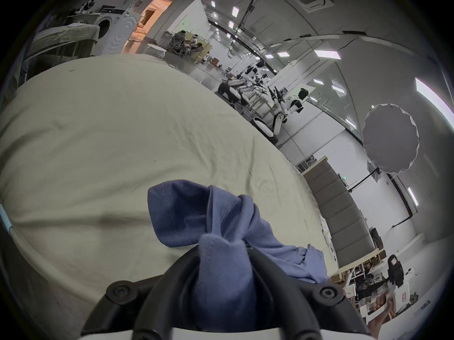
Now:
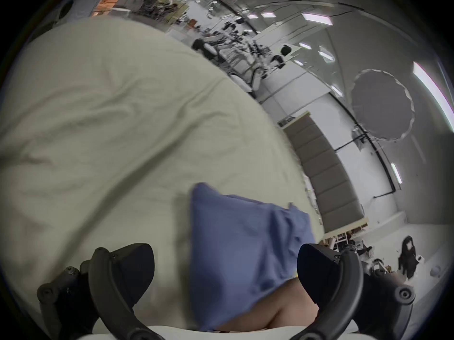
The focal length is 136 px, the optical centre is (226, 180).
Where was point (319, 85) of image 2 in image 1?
[334, 124]
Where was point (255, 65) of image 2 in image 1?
[276, 111]
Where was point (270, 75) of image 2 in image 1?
[289, 119]
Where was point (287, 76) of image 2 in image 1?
[305, 117]
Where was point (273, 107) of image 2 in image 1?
[293, 149]
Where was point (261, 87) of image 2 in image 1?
[282, 130]
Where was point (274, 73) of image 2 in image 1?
[294, 117]
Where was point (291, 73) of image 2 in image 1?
[308, 115]
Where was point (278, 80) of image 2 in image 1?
[297, 123]
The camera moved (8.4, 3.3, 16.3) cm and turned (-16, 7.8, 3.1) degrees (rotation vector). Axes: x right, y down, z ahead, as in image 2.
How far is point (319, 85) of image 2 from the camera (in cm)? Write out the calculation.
Match in image 1: (334, 124)
Lens distortion: too large to triangulate
Depth by eye ≈ 206.5 cm
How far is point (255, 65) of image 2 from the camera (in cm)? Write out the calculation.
Match in image 1: (276, 111)
Lens distortion: too large to triangulate
Depth by eye ≈ 198.5 cm
